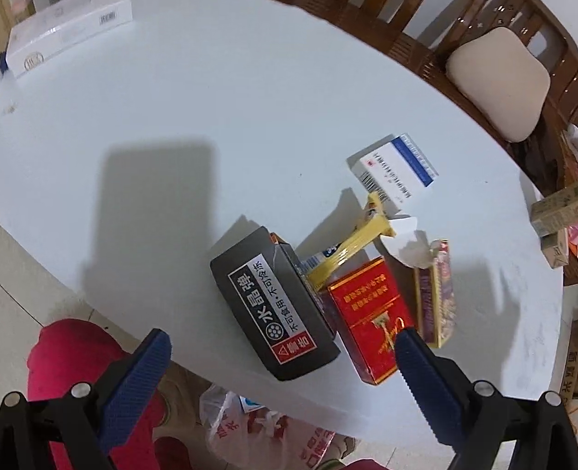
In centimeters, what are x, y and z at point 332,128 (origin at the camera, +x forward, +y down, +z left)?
(27.8, -11.1, -4.5)

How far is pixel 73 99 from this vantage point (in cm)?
21.3

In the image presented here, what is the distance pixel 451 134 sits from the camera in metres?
0.34

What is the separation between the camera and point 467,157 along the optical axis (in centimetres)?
33.6

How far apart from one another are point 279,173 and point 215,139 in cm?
6.6

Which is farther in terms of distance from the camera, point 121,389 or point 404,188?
point 404,188

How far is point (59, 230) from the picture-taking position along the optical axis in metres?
0.18

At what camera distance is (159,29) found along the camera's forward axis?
0.27m

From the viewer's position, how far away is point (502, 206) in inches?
12.98

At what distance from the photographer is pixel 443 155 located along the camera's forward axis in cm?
31.9

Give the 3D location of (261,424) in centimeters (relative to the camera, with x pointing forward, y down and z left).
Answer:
(57.1, 45.7, 6.6)

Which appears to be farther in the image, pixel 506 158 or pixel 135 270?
pixel 506 158

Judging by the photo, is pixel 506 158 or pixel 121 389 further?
pixel 506 158

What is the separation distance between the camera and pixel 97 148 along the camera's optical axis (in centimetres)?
20.8

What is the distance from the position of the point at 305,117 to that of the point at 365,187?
0.09m

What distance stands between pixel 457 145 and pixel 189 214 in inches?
14.15

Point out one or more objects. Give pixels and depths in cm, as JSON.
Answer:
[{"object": "plastic trash bag", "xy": [270, 438], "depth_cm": 53.3}, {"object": "black box", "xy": [273, 317], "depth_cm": 17.2}, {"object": "snack box", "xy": [436, 295], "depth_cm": 19.3}, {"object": "red packet", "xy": [370, 309], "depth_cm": 20.2}, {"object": "white-and-blue box", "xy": [395, 167], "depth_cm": 25.7}, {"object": "yellow wrapper", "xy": [351, 246], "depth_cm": 19.5}]

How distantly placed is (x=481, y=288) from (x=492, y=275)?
0.103 ft
